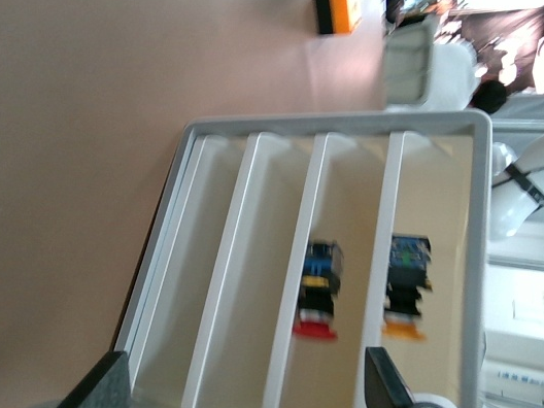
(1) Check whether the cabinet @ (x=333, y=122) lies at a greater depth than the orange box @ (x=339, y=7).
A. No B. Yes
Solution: A
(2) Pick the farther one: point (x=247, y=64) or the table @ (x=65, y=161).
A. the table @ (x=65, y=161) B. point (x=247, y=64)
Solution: B
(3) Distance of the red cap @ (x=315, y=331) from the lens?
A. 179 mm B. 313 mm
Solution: B
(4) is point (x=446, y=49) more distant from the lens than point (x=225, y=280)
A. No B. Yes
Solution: B
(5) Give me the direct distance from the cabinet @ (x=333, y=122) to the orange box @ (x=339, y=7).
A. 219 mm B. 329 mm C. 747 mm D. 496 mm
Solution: D
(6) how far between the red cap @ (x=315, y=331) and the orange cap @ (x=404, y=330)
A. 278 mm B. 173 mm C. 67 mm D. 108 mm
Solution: C
